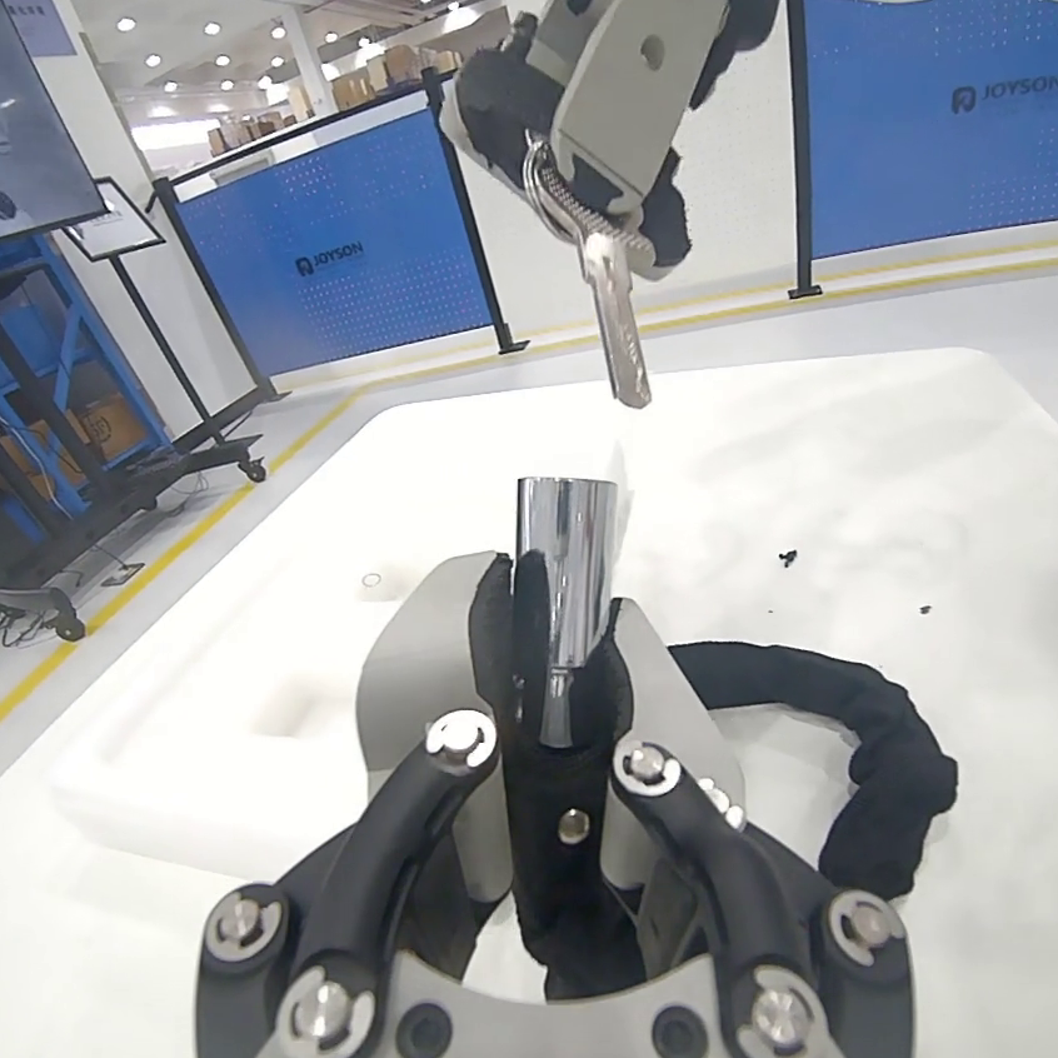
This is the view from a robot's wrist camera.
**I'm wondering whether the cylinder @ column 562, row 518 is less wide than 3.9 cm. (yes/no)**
yes

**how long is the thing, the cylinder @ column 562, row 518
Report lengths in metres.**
about 0.048 m

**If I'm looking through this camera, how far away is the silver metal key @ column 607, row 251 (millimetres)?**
about 115 mm

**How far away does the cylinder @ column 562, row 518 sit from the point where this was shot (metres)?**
about 0.109 m

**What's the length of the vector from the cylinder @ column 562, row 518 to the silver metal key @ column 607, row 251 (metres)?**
about 0.054 m

